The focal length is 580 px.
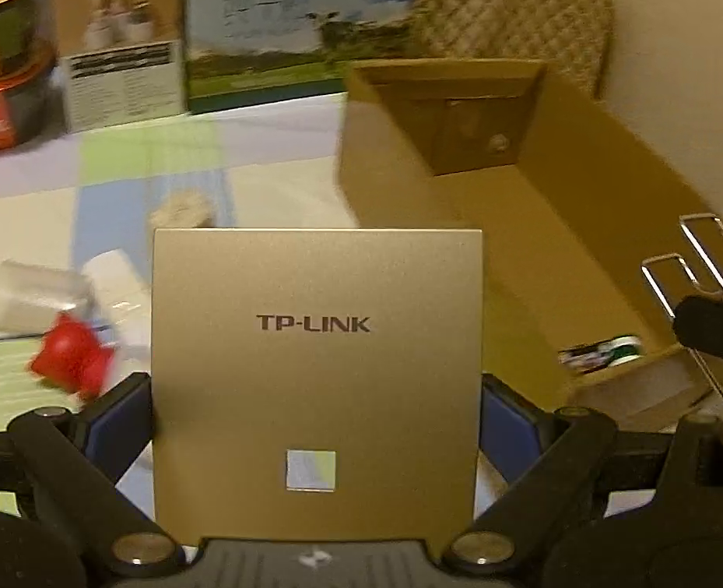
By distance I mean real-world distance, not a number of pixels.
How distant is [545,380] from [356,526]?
0.170 metres

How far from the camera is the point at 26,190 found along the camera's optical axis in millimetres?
482

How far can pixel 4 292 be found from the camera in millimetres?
362

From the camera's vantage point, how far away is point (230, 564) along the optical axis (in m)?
0.060

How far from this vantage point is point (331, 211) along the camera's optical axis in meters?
0.521

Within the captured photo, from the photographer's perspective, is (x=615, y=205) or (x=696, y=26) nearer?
(x=615, y=205)

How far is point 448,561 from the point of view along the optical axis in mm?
63

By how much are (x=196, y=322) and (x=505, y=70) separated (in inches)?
18.24

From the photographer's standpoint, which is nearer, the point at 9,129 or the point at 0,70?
the point at 0,70

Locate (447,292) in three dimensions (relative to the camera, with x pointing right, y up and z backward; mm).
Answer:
(21, 0, -138)

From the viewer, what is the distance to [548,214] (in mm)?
558

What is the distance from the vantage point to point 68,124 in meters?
0.556

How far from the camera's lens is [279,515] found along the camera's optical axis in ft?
0.439

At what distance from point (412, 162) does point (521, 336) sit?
143mm

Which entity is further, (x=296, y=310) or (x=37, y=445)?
(x=296, y=310)

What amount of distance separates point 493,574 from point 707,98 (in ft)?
3.214

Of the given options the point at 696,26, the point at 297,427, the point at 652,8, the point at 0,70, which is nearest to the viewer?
the point at 297,427

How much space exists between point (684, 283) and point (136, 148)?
0.527 m

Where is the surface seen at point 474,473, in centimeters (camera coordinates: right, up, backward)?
(2.8, -4.4, -13.5)

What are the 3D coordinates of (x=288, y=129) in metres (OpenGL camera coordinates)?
(-0.078, 0.176, -0.604)

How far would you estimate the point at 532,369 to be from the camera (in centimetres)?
28.7

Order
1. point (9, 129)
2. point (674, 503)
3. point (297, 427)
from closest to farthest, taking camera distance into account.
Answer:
point (674, 503)
point (297, 427)
point (9, 129)

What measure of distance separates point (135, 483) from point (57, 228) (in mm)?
255
